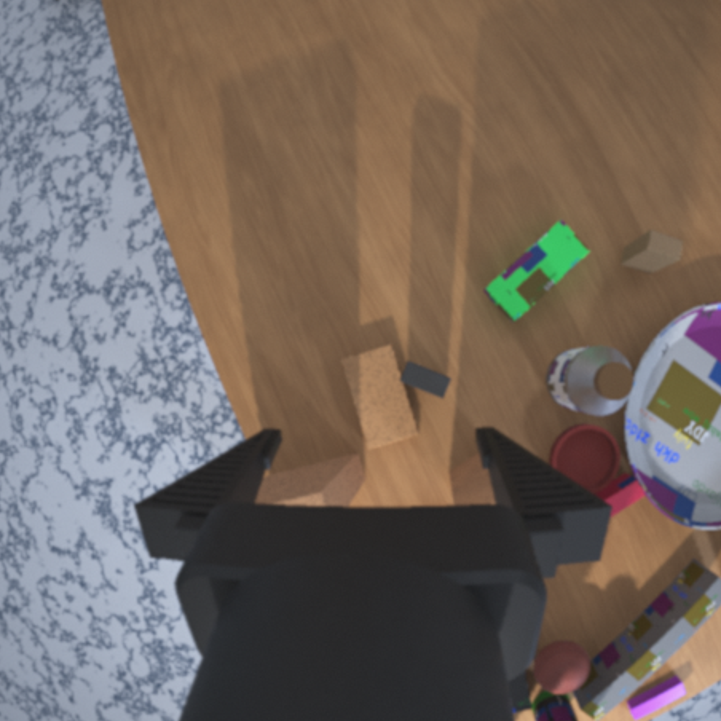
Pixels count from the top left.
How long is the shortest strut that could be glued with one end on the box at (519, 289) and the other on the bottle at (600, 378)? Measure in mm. ~55 millimeters
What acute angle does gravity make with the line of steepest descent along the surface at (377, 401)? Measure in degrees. ~90 deg
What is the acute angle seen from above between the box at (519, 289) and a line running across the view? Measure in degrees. ~41 deg
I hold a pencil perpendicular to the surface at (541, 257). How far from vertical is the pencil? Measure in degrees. ~0 deg
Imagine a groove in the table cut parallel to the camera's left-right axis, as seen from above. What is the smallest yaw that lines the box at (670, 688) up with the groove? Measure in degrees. ~24 deg
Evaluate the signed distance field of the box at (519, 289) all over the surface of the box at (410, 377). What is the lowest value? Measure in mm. ~84 millimeters
